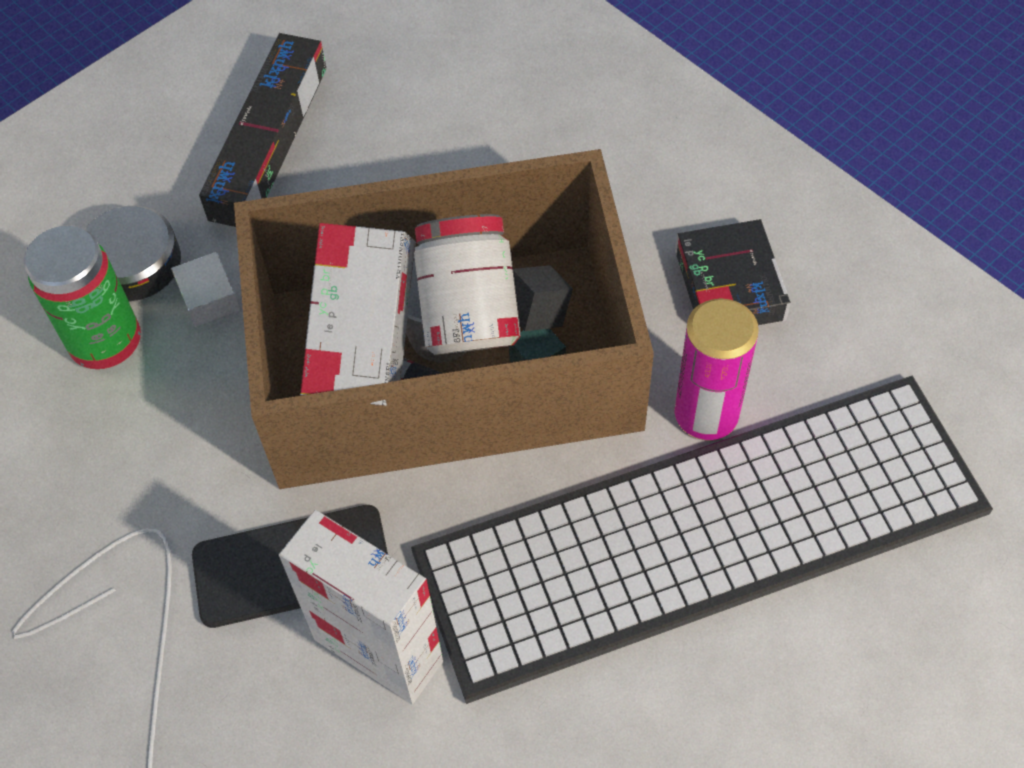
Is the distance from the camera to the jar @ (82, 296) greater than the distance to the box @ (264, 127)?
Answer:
No
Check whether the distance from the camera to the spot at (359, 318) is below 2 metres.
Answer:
Yes
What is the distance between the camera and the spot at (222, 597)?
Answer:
1.071 metres
